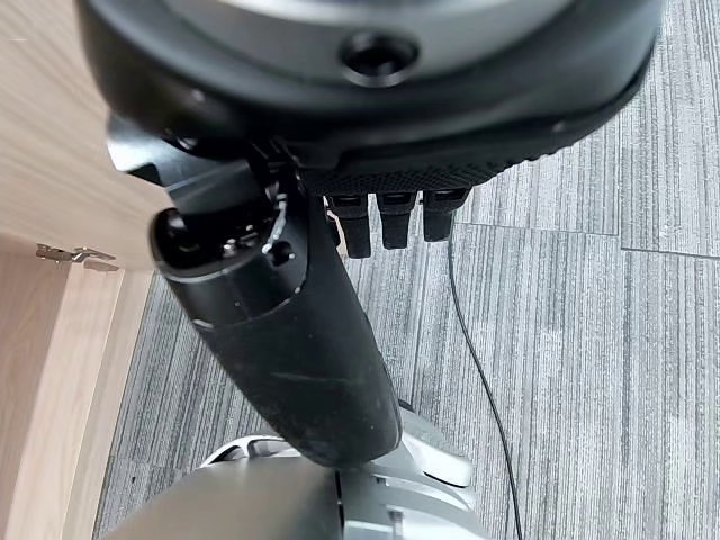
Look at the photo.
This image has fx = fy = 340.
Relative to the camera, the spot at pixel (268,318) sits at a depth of 6.8cm.
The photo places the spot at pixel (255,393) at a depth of 8.1cm.
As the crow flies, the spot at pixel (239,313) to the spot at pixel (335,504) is 10.2cm.
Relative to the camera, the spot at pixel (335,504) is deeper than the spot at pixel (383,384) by 2.0cm.
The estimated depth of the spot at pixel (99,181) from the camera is 21.5cm.
